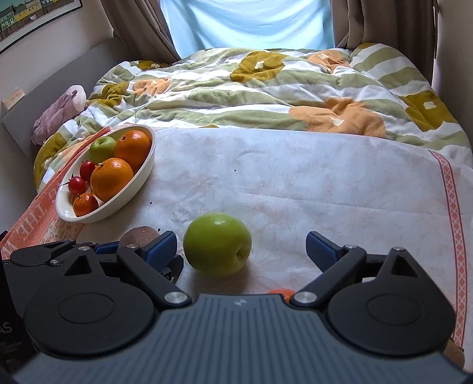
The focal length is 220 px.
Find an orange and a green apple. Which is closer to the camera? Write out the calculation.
Orange: at (111, 175), depth ≈ 23.7 cm
Green apple: at (217, 240), depth ≈ 15.5 cm
Depths: 15.5 < 23.7
Closer: green apple
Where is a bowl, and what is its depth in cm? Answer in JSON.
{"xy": [64, 209], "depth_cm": 25.6}
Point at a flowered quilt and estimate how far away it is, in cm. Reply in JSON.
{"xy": [370, 91], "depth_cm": 57.9}
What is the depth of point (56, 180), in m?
0.324
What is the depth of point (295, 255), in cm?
18.0
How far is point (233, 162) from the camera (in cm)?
27.6
